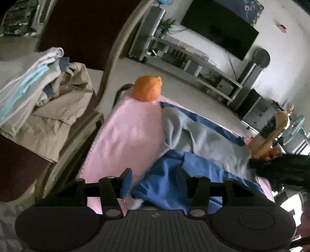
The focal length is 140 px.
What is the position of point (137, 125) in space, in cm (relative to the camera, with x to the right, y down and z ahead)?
(-5.3, -3.2, 40.6)

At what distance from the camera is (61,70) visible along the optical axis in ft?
0.708

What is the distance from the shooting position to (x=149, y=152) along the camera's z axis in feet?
1.155

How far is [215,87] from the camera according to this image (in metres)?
2.223

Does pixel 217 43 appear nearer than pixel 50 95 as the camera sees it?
No

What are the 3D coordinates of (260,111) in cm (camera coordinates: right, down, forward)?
(182.3, -43.7, 201.7)

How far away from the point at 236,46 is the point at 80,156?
262.4 centimetres

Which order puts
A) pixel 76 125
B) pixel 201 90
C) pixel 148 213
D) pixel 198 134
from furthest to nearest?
pixel 201 90 → pixel 198 134 → pixel 76 125 → pixel 148 213

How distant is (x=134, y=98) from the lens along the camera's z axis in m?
0.502

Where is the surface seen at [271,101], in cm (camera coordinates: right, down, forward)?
(231.7, -71.0, 217.4)

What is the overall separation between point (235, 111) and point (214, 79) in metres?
0.702

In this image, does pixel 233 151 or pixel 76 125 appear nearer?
pixel 76 125

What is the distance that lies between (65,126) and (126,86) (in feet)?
1.307

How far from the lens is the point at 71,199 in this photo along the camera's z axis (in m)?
0.066

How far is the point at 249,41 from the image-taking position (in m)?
1.654

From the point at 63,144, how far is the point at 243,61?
2750 millimetres

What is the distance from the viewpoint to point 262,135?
0.515 meters

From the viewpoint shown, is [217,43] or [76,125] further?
[217,43]

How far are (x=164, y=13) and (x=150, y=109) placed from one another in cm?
211.7

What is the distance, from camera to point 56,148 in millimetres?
204

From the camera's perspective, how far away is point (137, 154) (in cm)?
33.3

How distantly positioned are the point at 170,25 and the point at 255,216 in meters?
2.491

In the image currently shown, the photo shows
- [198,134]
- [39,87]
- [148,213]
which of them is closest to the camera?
[148,213]
